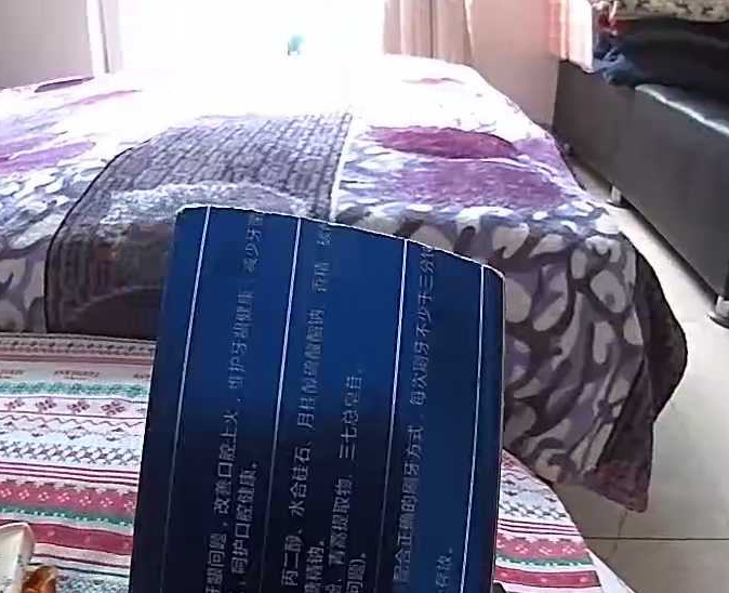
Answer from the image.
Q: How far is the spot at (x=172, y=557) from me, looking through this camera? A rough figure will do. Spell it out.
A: Nine centimetres.
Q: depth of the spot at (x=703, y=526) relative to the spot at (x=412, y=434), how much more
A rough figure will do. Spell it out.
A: Sixty-two centimetres.
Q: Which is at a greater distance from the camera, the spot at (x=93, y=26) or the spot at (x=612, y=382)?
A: The spot at (x=93, y=26).
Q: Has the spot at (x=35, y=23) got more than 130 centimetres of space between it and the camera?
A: Yep.
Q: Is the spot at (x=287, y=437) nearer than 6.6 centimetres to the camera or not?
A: Nope.
